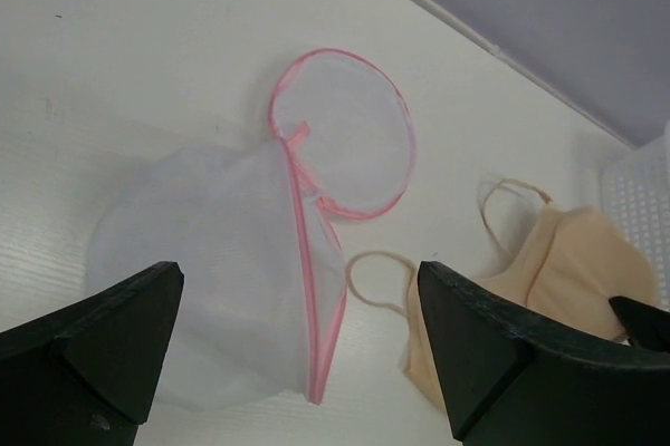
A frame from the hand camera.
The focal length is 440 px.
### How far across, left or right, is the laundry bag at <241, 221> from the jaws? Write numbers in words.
four centimetres left

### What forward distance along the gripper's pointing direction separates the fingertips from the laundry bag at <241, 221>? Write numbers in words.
nine centimetres

